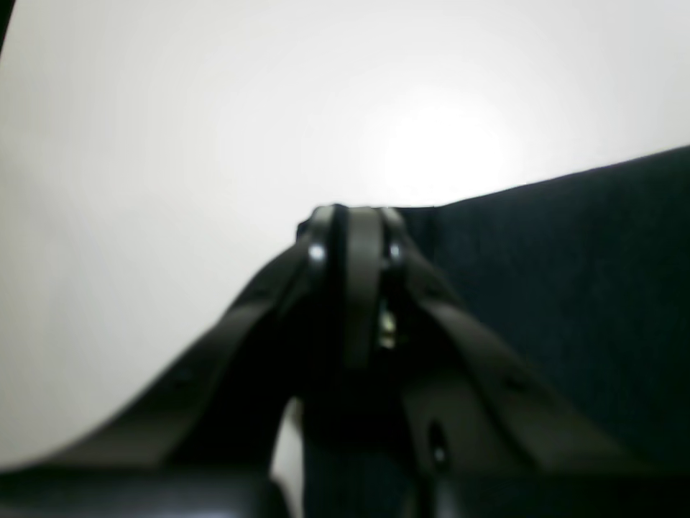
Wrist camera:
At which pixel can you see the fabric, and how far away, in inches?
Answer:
(600, 288), 5 in
